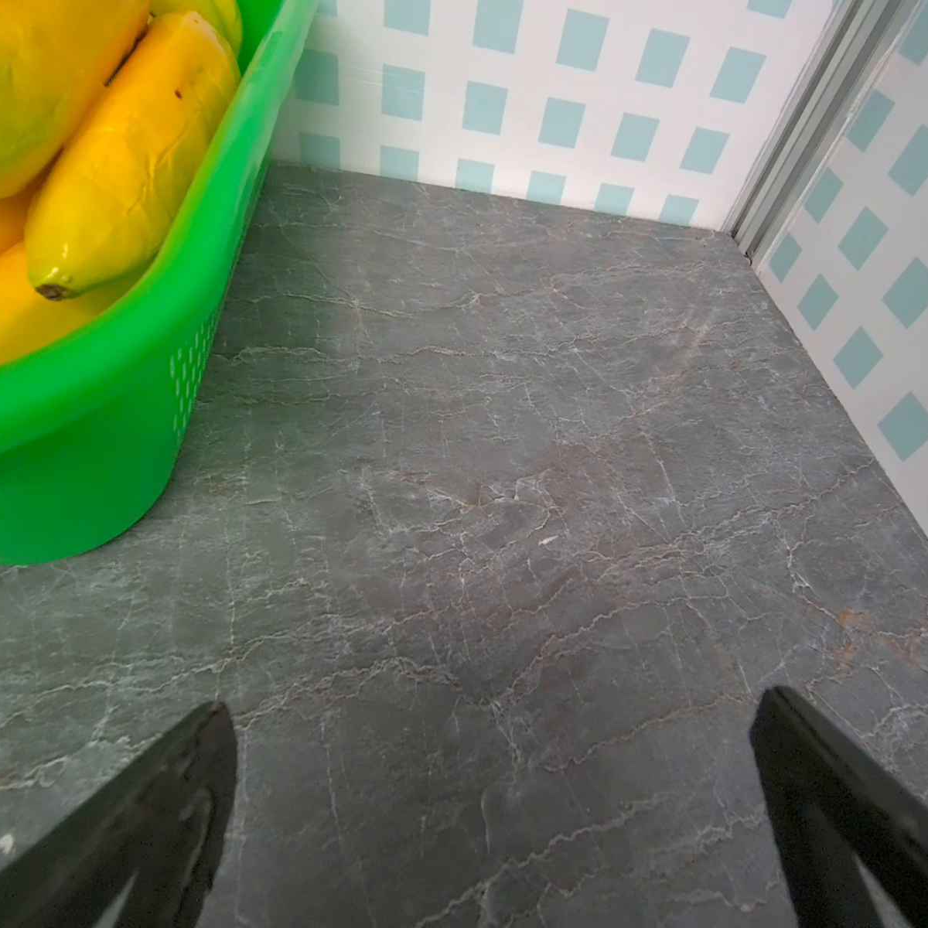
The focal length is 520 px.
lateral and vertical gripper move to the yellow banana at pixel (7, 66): left by 12.9 centimetres, then up by 11.1 centimetres
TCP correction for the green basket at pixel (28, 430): left by 9.1 centimetres, then up by 4.5 centimetres
